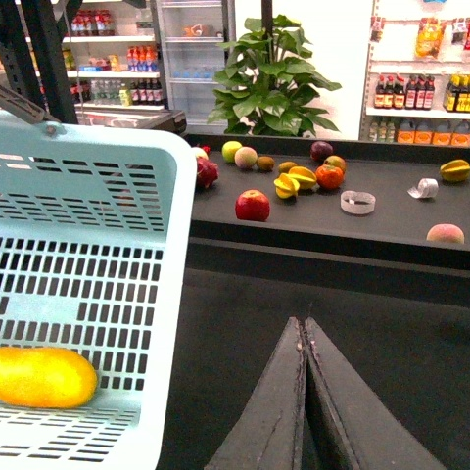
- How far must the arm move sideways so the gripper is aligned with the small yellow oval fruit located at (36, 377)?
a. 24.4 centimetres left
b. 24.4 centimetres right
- a. 24.4 centimetres left
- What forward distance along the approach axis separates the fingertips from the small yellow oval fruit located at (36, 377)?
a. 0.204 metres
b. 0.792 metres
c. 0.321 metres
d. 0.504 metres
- a. 0.204 metres
